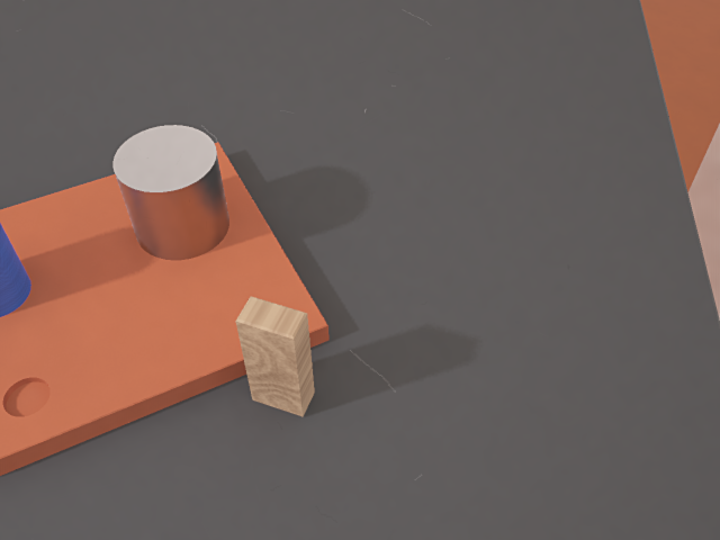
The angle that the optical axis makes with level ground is 49°.
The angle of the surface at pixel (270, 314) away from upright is 90°.
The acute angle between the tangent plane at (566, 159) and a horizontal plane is 0°.
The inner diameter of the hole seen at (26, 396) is 0.7 inches.
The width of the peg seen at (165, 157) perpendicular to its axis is 1.8 inches.
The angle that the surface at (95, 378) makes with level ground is 0°.
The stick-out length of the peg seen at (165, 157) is 1.8 inches.
